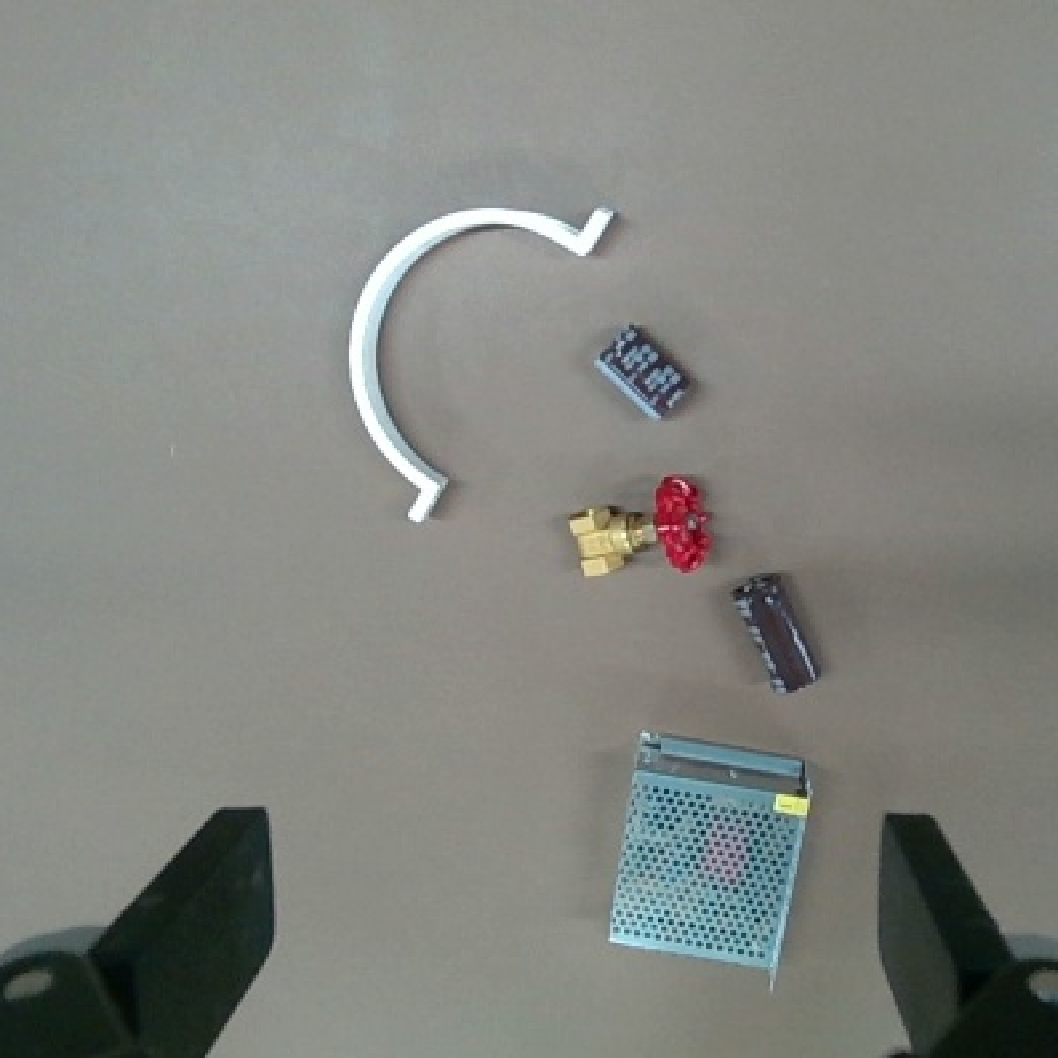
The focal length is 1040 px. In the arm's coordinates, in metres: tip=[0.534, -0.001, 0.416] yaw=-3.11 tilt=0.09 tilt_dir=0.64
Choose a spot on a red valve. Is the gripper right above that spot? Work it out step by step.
Red valve: pixel (680, 523)
Spot straight below the gripper: (674, 495)
Gap right in the image ≈ 0.003 m
Gap up in the image ≈ -0.014 m
Image right, in the arm's axes = (cos(yaw), sin(yaw)) = (cos(-3.11), sin(-3.11)) = (-1.000, -0.032)
Image up, in the arm's axes = (-sin(yaw), cos(yaw)) = (0.032, -1.000)
Move = gap right × image right + gap up × image up = 0.003 × (-1.000, -0.032) + (-0.014) × (0.032, -1.000) = (-0.003, 0.014) m
New position = tip + move = (0.534, -0.001) + (-0.003, 0.014) = (0.531, 0.013) m
Distance to move = √((-0.003)² + 0.014²) = 0.014 m
Lined up (within 0.02 m)? 0.014 < 0.02, so yes
